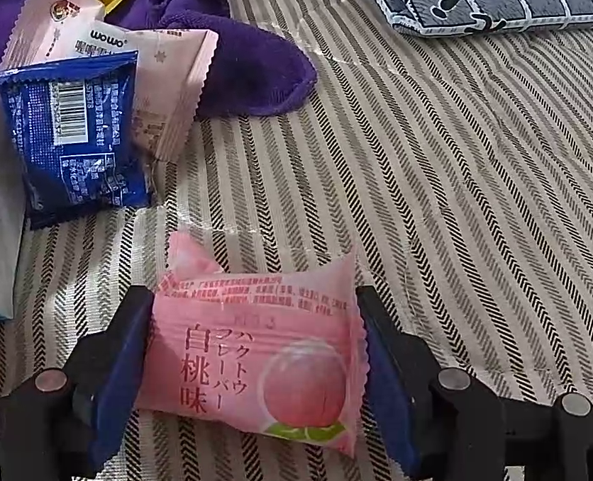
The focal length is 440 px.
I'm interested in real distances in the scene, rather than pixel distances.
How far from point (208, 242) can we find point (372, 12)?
176 millimetres

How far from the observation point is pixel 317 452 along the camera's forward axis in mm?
106

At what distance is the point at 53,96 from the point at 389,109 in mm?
133

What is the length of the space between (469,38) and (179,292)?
20.3 centimetres

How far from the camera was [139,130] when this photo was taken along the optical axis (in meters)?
0.15

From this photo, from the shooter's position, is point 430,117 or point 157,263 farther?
point 430,117

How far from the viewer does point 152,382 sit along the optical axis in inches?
3.98

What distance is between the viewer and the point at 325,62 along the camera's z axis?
0.20 meters

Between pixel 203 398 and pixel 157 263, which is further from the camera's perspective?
pixel 157 263

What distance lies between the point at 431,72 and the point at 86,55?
155 millimetres

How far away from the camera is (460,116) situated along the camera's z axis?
0.580 feet

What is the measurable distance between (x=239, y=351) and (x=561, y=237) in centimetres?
12.2

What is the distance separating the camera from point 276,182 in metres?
0.16

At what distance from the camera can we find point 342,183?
156 millimetres

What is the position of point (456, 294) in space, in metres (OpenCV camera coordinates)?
(0.051, 0.018, 0.132)

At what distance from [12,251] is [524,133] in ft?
0.71

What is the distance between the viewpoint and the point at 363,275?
0.14 meters

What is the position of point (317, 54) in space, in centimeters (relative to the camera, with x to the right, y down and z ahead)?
(1.2, -9.1, 20.2)

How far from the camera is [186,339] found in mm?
103

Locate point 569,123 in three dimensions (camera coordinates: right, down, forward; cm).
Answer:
(13.2, -5.1, 17.4)

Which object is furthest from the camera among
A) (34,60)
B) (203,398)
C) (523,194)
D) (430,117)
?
(430,117)

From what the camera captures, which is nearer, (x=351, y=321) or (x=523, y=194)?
(x=351, y=321)

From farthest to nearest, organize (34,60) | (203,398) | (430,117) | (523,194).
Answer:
1. (430,117)
2. (523,194)
3. (34,60)
4. (203,398)
